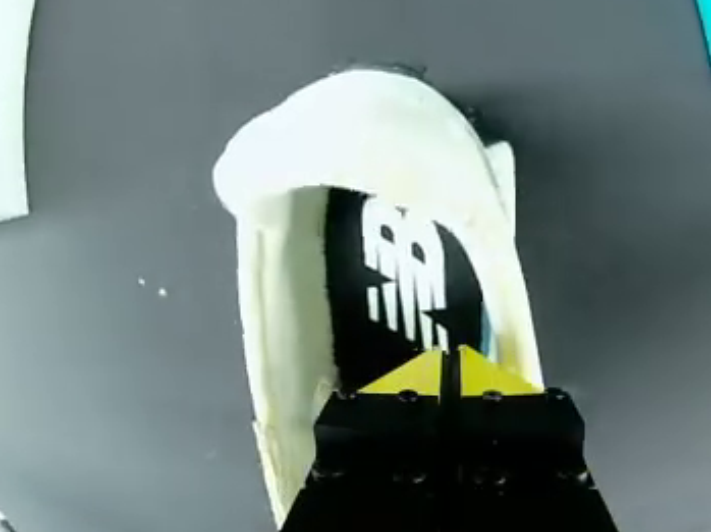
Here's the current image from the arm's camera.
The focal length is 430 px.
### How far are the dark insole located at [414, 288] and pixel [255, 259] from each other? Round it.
2 inches

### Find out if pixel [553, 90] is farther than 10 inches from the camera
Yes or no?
no

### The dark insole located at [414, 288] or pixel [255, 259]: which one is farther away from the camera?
the dark insole located at [414, 288]

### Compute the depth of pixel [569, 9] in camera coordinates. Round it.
6 inches

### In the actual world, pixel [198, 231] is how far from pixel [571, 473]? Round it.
7 inches

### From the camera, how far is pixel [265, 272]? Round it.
4 inches

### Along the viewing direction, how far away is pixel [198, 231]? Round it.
8 inches

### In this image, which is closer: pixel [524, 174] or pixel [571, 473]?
pixel [571, 473]

